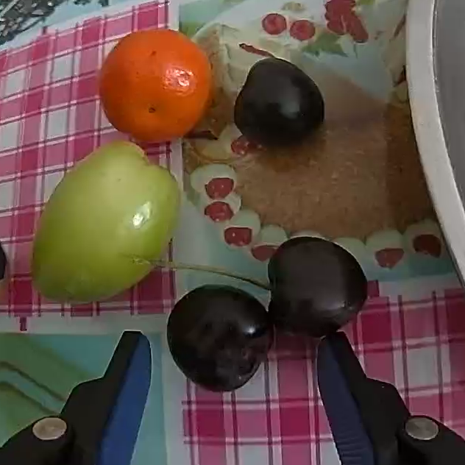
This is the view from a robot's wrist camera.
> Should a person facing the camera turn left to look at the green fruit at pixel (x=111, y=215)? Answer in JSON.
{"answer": "no"}
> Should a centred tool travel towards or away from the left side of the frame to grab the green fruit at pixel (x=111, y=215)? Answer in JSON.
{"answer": "towards"}
